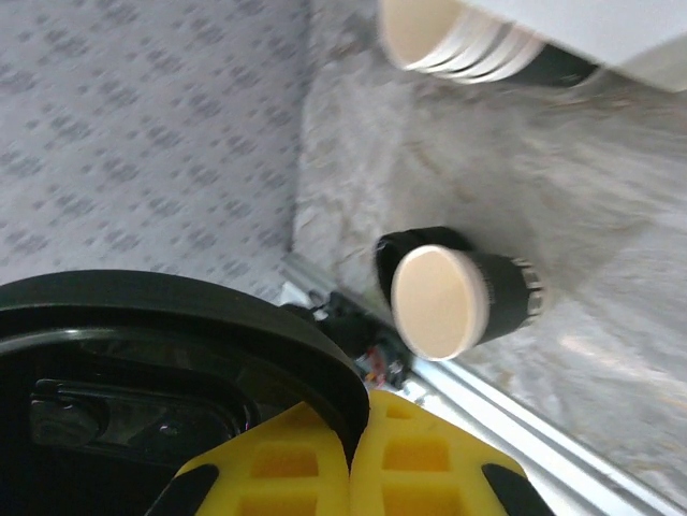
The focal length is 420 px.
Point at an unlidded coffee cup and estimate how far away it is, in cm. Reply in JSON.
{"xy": [456, 300], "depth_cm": 30.1}
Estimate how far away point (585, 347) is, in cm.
32.9
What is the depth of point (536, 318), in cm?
35.0
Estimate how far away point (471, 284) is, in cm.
29.0
